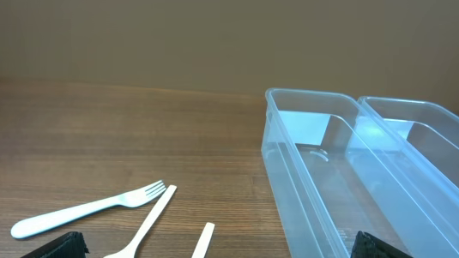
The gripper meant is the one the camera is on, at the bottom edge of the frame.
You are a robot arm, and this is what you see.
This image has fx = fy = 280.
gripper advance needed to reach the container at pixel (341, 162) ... 311 mm
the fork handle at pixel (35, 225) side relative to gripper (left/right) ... left
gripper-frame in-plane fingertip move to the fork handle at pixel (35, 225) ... left by 188 mm, then down by 123 mm
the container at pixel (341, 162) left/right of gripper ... right
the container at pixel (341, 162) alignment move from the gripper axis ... right by 190 mm, then down by 141 mm
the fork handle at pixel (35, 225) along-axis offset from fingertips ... 147 mm
